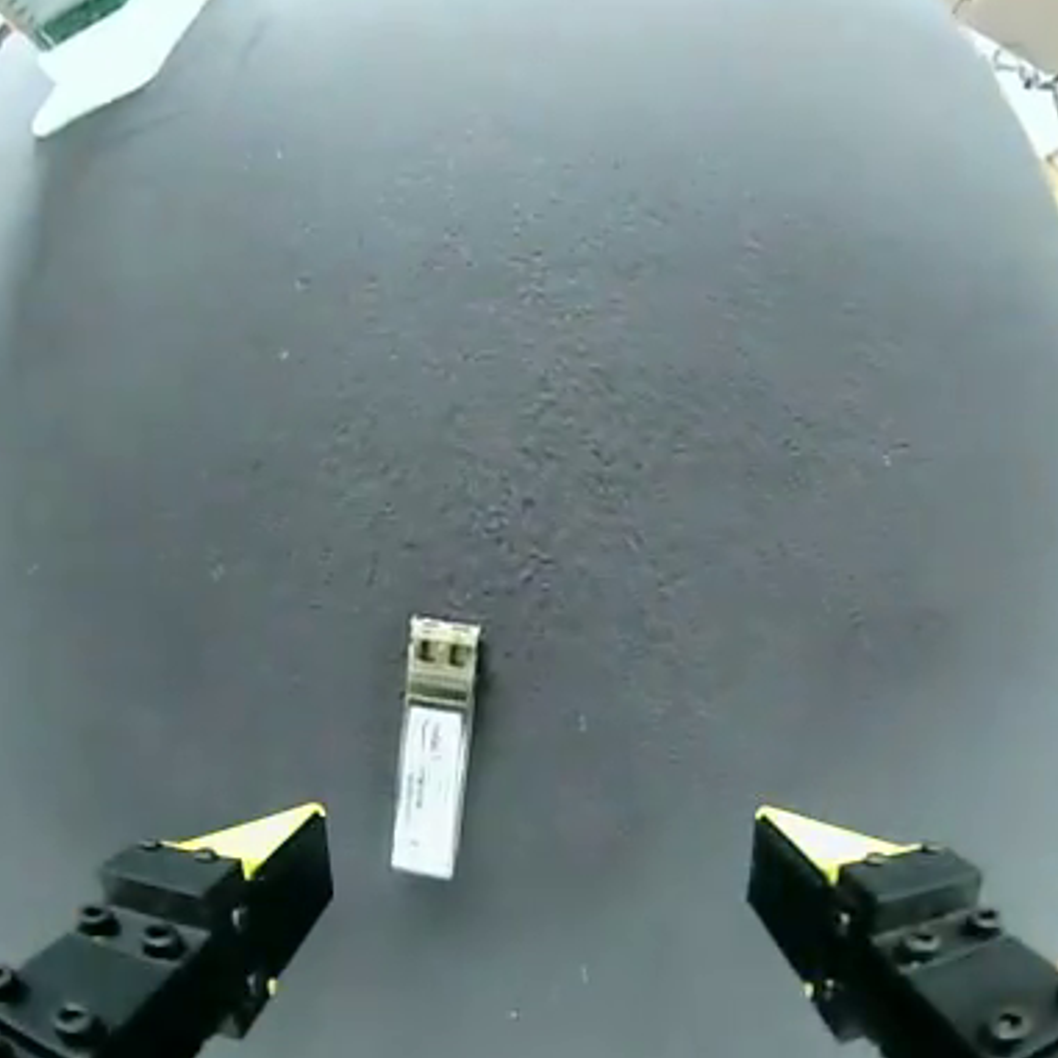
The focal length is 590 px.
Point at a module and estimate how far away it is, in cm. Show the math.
Location: (429, 748)
Endpoints: (397, 744), (467, 751)
Span in the image = sqrt((467 - 397)^2 + (751 - 744)^2) = 70 px
True span ≈ 1.4 cm
Distance from the camera = focal length * true span / span in the image = 590 * 1.4 / 70 = 11.8 cm
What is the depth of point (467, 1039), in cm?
12.1
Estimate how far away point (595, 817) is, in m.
0.121
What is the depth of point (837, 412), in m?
0.122
